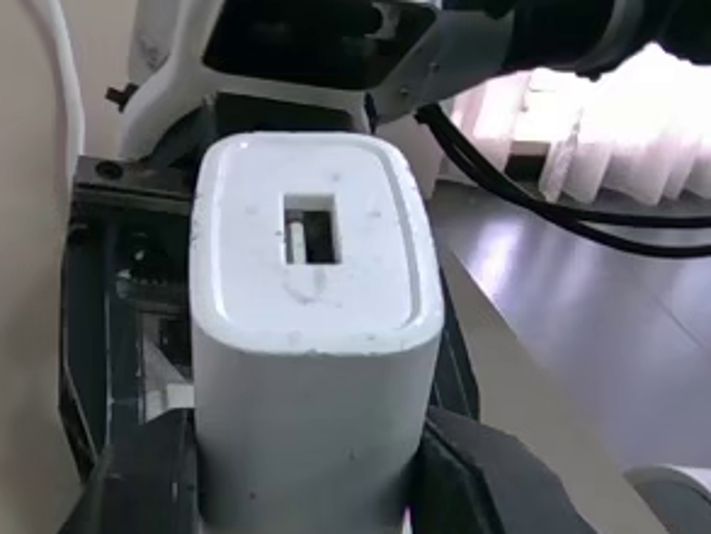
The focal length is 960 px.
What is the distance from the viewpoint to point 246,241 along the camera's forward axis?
0.306 ft

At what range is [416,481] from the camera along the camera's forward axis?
0.097m

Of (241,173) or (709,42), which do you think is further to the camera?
(709,42)

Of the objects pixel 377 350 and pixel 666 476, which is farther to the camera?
pixel 666 476

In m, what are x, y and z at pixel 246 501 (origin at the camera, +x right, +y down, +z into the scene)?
(-0.011, 0.023, 0.093)

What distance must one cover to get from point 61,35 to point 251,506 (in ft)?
1.026

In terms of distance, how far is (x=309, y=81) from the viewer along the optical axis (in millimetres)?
206

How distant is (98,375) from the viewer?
0.559 ft

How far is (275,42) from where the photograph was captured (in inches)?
7.53

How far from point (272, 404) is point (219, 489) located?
0.53 inches

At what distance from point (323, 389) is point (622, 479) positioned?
0.533 ft

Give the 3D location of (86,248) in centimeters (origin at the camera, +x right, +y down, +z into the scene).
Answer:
(-5.5, -0.4, 19.2)

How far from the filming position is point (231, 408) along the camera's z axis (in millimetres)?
87

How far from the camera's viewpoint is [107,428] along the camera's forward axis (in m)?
0.163

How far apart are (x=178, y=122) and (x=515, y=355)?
106 millimetres

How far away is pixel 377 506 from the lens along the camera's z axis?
9.5cm

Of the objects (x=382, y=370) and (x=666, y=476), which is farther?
(x=666, y=476)

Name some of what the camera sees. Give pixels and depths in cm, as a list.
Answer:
- white charger (309, 392): 8.5 cm
